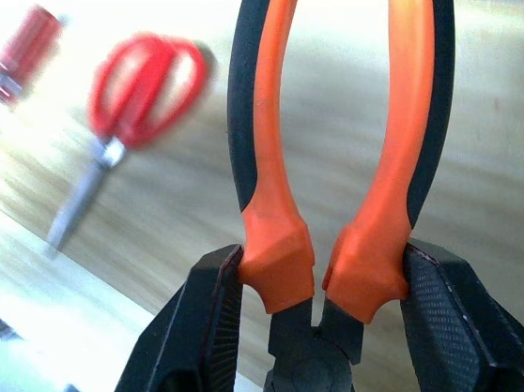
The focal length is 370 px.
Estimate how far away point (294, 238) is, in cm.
8.5
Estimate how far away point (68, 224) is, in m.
0.236
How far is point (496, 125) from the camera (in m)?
0.174
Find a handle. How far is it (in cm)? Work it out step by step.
Position in the image: (122, 119)
Edge pixels: (96, 134), (189, 41)
Apparent size = √((189 − 96)² + (134 − 41)²) = 132 px
Actual size ≈ 8.9 cm
Distance from the camera = focal length × actual size ÷ apparent size = 370 × 8.9 ÷ 132 = 24.9 cm
